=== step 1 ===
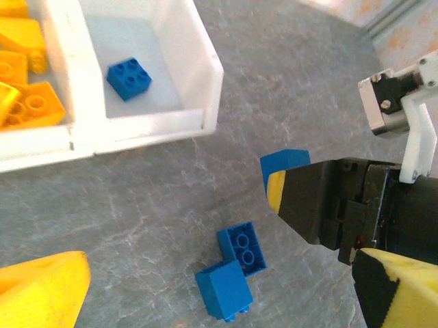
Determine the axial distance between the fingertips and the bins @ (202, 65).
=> 0.206 m
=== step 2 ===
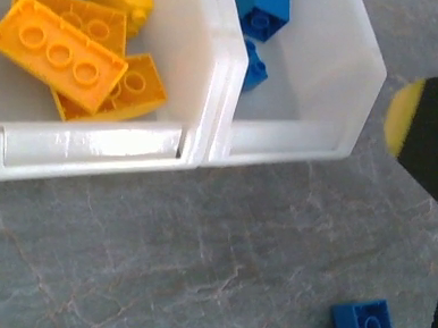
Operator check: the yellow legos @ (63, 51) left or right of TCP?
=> left
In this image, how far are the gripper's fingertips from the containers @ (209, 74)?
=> 0.152 m
